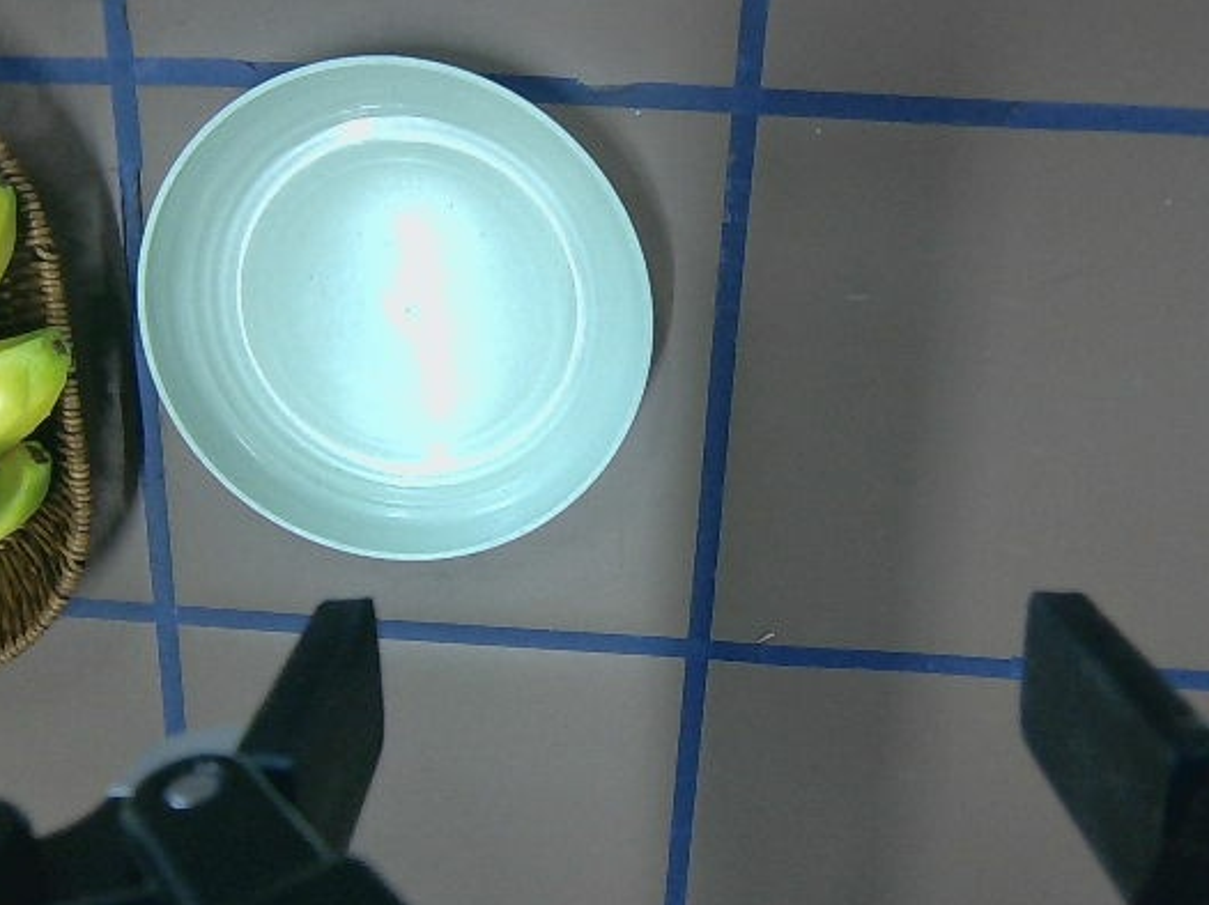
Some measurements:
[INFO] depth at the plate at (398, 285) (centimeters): 42
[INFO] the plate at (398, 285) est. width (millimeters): 194
